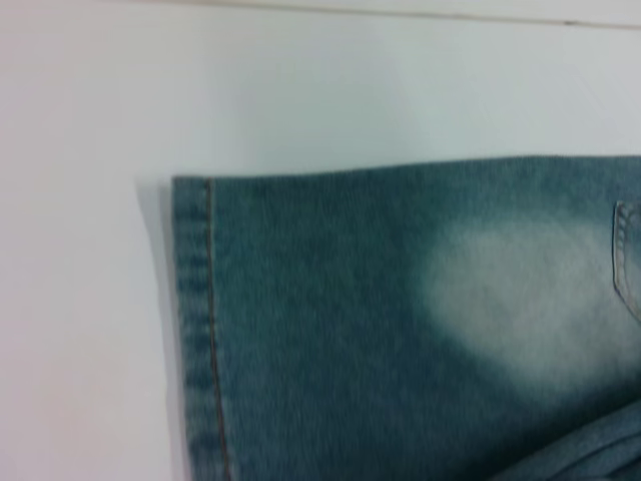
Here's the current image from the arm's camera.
Q: Please tell me the depth of the spot at pixel (174, 141) as seen from the camera. I need it in inches. Return JSON.
A: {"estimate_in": 11.7}
Q: Work out how far the spot at pixel (174, 212) is from the camera's viewpoint. I need it in inches. Return JSON.
A: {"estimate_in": 11.0}
Q: Let me know the depth of the spot at pixel (212, 137). I need it in inches. Return JSON.
A: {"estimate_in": 12.1}
Q: How big is the depth gap between the spot at pixel (371, 203) and the spot at pixel (231, 361)? I need it in inches. Return JSON.
A: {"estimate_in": 2.6}
Q: From this vantage point, how far off is the spot at pixel (363, 94)? I need it in inches. Return JSON.
A: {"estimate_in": 14.2}
